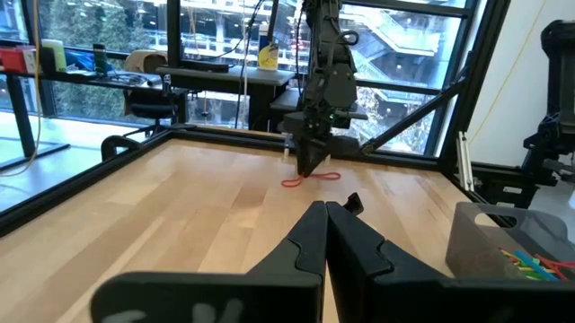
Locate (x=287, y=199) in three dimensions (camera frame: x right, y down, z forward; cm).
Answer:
(-0.4, 6.2, 52.0)

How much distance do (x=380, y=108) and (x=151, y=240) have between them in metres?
2.843

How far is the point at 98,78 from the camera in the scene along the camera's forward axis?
1.905m

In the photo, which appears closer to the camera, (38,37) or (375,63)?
(38,37)

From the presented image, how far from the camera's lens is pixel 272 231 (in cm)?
42.1

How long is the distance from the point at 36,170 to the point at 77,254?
3129 mm

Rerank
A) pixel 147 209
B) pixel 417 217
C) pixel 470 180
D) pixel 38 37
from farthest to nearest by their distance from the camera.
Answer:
pixel 38 37, pixel 470 180, pixel 417 217, pixel 147 209

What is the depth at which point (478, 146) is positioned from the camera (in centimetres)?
83.3

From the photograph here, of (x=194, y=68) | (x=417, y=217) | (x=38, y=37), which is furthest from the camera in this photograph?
(x=38, y=37)

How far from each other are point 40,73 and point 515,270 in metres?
2.537

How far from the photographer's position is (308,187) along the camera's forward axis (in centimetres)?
57.9

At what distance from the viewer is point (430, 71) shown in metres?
2.752

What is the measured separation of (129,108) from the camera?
7.959ft

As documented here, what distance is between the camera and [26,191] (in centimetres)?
231.1

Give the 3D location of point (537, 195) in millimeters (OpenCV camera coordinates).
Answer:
(655, 80, 761)

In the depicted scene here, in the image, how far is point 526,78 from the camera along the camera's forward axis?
794 millimetres

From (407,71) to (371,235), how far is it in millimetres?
3032

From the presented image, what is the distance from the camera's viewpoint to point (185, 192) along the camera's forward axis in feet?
1.648

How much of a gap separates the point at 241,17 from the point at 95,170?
2.968 meters

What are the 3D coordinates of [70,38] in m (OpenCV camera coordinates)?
(-2.403, -1.388, 3.150)

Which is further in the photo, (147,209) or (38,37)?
(38,37)

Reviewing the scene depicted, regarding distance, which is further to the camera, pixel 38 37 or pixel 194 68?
pixel 38 37

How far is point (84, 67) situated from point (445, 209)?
245.2 cm
